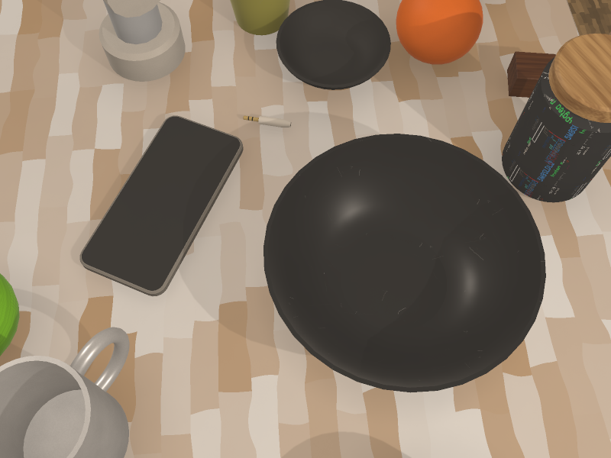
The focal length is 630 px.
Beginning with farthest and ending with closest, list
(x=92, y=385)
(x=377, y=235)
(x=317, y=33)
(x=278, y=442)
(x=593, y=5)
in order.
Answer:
1. (x=593, y=5)
2. (x=317, y=33)
3. (x=377, y=235)
4. (x=278, y=442)
5. (x=92, y=385)

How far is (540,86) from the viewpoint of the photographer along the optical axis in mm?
433

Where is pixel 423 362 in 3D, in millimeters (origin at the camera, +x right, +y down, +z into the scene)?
(81, 91, 431)

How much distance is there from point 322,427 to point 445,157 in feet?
0.70

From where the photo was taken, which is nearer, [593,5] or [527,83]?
[527,83]

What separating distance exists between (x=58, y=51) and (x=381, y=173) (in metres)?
0.32

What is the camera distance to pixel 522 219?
1.449ft

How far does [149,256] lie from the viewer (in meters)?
0.48

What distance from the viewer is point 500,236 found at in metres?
0.46

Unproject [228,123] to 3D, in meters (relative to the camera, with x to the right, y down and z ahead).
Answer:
(-0.066, -0.091, 0.542)

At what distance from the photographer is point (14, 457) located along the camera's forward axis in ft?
1.32

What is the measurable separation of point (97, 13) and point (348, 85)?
0.26 metres

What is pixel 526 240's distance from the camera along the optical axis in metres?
0.44

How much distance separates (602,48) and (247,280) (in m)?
0.30

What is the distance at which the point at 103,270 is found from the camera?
474mm

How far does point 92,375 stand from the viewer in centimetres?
44.7

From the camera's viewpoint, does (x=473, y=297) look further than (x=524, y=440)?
Yes
